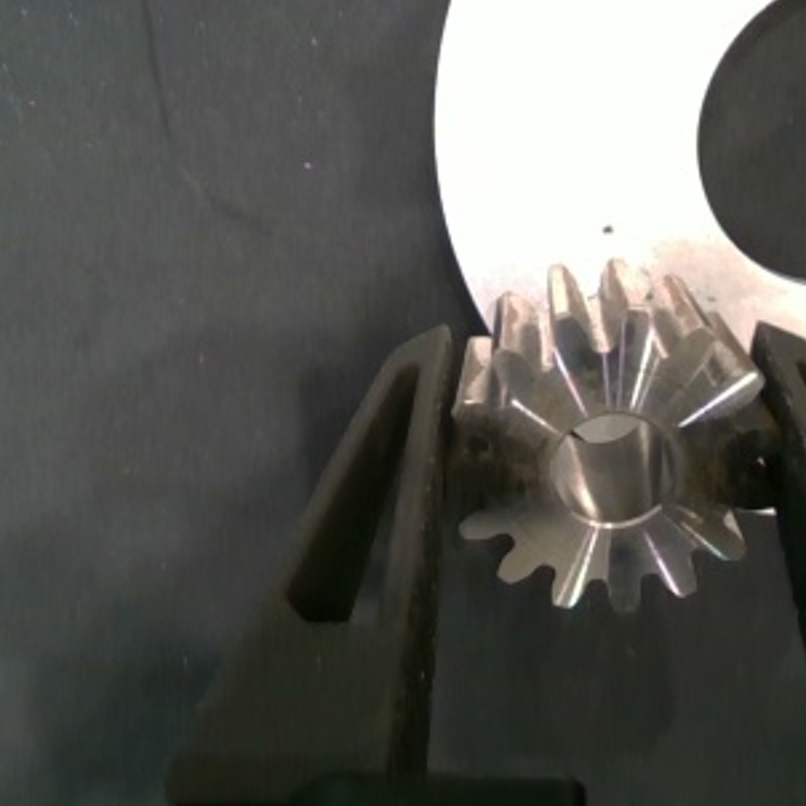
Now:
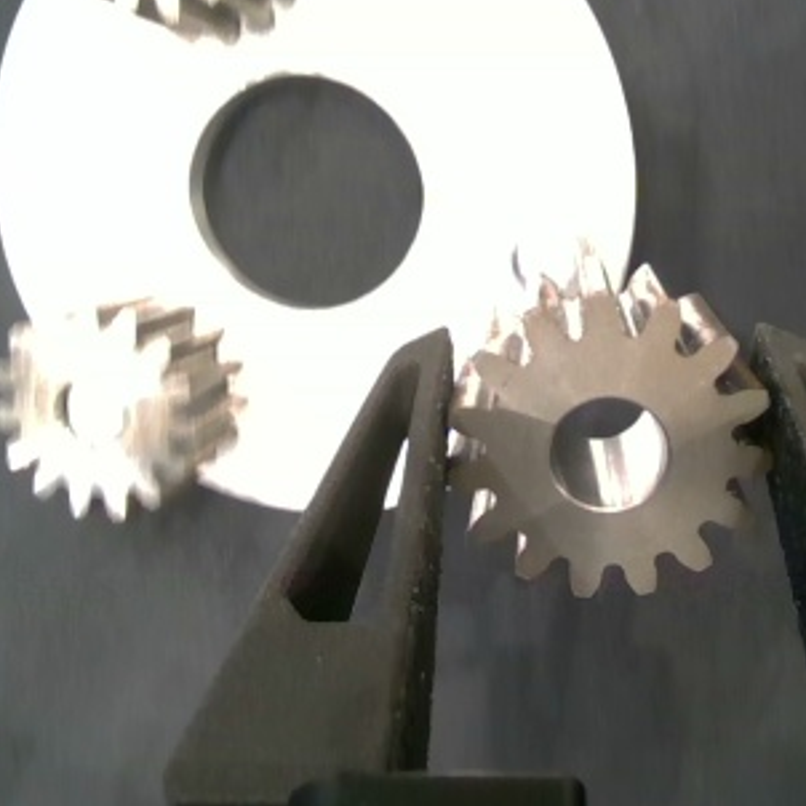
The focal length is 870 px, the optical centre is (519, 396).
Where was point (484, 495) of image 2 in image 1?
on the gripper
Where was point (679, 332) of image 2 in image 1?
moved
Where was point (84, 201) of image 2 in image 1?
[553, 64]
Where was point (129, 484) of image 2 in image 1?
hidden
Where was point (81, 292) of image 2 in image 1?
[509, 183]
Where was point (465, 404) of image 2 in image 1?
on the gripper
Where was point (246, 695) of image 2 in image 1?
on the gripper
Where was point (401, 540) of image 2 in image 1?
on the gripper
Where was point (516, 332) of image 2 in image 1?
moved
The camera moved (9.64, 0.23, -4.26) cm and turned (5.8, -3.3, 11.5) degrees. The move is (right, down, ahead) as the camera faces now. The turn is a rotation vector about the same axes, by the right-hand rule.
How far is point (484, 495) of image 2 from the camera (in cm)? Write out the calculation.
In image 1: it moves with the camera, so can't triangulate
Depth by eye ≈ 11.4 cm
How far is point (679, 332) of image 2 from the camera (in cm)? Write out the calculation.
In image 1: it moved, so can't triangulate
Depth by eye ≈ 10.6 cm
